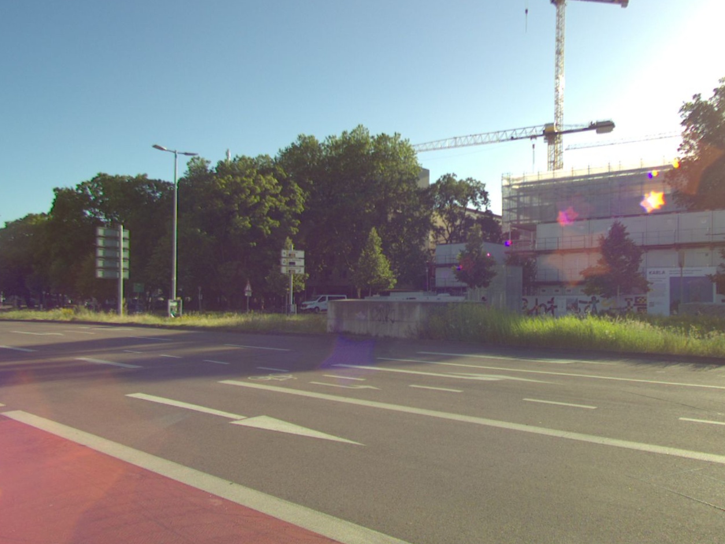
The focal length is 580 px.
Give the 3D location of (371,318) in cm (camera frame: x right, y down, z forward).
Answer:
(28, 139, 1762)

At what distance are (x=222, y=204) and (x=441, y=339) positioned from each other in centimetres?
5535

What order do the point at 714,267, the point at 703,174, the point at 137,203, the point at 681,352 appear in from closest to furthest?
1. the point at 681,352
2. the point at 714,267
3. the point at 703,174
4. the point at 137,203

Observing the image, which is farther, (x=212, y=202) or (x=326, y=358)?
(x=212, y=202)

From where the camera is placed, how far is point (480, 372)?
10.3 m

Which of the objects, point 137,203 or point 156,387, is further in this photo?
point 137,203

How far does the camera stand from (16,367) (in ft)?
42.9

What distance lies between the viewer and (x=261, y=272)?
231 feet

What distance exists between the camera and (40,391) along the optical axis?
957 cm

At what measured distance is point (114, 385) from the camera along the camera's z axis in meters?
9.99

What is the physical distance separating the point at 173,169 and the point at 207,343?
47.0 ft

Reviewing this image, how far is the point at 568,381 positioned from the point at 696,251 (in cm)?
4221

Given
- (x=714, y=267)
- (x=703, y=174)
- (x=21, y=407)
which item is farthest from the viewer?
(x=703, y=174)

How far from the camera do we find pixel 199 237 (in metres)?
59.6

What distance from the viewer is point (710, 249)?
43.4 metres

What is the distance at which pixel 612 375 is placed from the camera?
959cm

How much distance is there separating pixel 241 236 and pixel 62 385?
52405mm

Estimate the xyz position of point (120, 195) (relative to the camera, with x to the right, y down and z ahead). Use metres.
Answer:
(-31.43, -9.74, 77.72)

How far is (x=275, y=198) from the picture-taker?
68094mm

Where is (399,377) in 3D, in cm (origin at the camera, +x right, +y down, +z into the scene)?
(66, 181, 1009)

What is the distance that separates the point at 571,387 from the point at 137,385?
711 cm

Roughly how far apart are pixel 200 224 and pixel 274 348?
171 feet

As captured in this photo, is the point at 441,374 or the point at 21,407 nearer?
the point at 21,407
